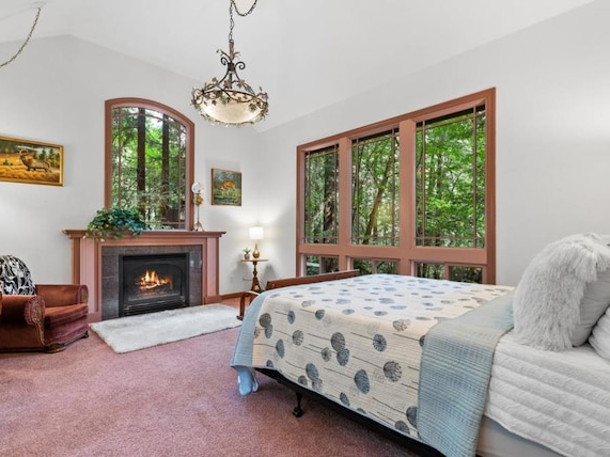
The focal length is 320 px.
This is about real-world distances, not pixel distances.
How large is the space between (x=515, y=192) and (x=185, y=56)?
4438 millimetres

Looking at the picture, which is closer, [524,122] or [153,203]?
[524,122]

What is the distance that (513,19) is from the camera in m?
3.04

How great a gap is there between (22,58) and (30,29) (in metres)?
0.42

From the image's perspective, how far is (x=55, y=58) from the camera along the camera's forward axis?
390 cm

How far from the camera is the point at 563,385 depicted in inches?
42.7

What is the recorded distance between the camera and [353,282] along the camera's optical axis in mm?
2727

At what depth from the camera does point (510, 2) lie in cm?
293

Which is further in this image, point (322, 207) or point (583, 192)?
point (322, 207)

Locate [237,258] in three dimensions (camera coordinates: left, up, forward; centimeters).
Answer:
(119, -53, 565)

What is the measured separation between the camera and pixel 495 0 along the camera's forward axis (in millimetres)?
2944

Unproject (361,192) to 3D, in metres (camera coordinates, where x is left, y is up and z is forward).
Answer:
(-0.79, 0.50, 4.59)

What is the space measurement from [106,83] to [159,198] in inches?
65.4

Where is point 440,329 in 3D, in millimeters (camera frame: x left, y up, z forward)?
(-581, -434, 1412)

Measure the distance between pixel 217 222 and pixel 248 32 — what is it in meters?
2.82

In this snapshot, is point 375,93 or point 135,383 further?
point 375,93

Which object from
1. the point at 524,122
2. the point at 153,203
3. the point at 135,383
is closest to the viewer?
the point at 135,383

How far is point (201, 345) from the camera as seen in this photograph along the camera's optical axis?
3235 millimetres

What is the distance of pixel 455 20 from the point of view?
3.20m

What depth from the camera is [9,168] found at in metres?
3.57

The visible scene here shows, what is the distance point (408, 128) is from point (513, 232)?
5.40ft

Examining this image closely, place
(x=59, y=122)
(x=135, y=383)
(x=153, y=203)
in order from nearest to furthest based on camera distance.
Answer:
(x=135, y=383) → (x=59, y=122) → (x=153, y=203)

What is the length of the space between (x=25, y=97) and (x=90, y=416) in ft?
12.3
